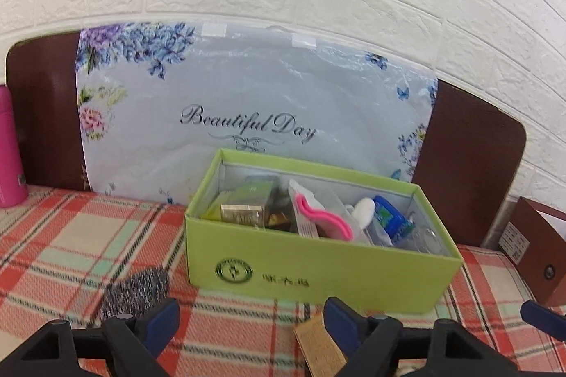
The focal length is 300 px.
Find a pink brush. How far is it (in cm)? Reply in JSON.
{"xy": [334, 225], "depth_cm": 26.1}
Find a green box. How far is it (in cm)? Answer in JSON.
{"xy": [270, 264], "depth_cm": 27.8}
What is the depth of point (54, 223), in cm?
35.8
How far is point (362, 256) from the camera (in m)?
0.26
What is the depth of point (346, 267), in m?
0.27
